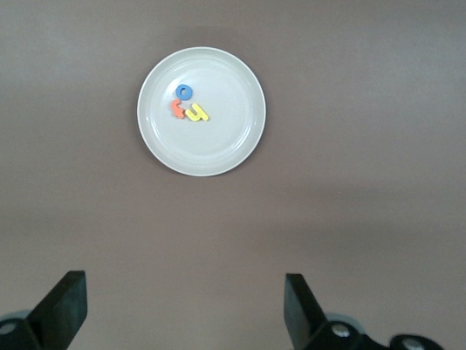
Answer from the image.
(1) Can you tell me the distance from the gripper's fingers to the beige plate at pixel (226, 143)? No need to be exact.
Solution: 0.39m
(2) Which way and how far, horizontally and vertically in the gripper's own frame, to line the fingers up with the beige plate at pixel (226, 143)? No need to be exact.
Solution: right 0.04m / up 0.04m
